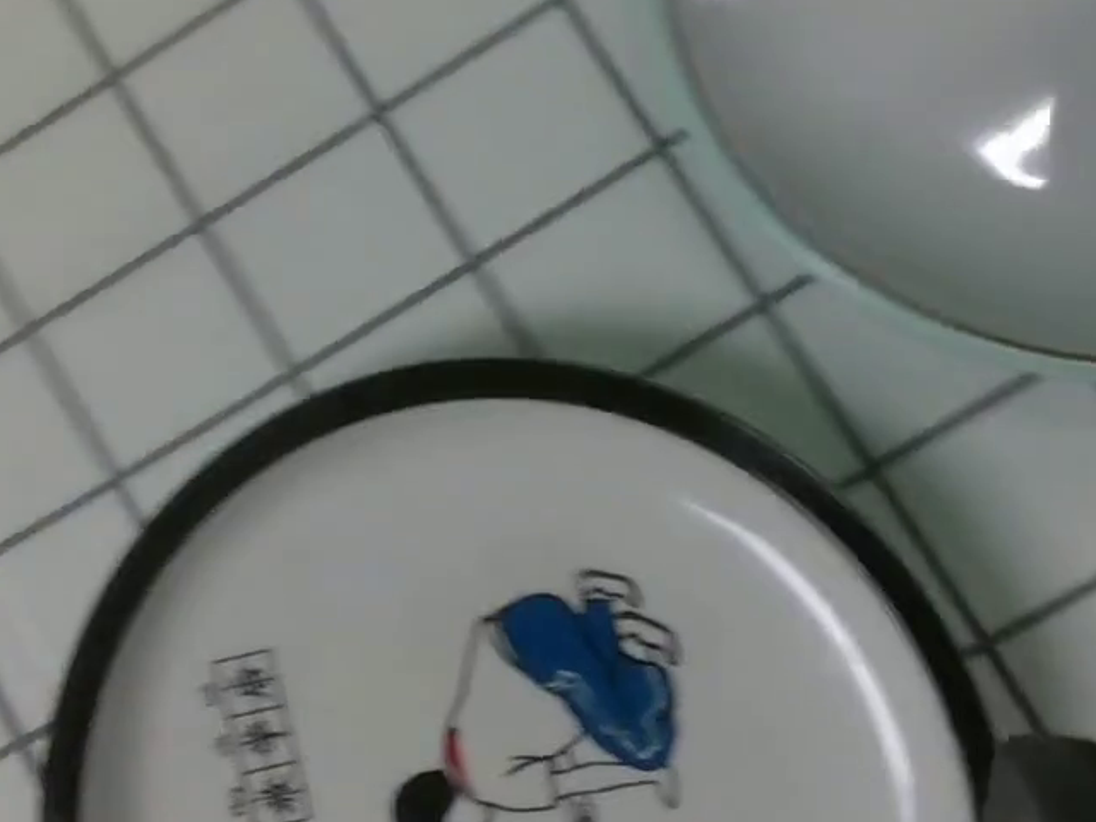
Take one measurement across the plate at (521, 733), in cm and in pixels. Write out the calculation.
Physical size ≈ 17.9 cm
Edges: (60, 708), (978, 708)
Apparent size = 978 - 60 = 918 px
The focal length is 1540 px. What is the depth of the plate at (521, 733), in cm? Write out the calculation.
Distance from the camera = focal length * physical size / apparent size = 1540 * 17.9 / 918 = 30.0 cm
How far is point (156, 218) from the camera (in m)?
0.342
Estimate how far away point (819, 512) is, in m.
0.292
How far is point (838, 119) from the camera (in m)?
0.307
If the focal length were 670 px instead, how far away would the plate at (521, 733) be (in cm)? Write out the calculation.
Distance from the camera = focal length * physical size / apparent size = 670 * 17.9 / 918 = 13.1 cm
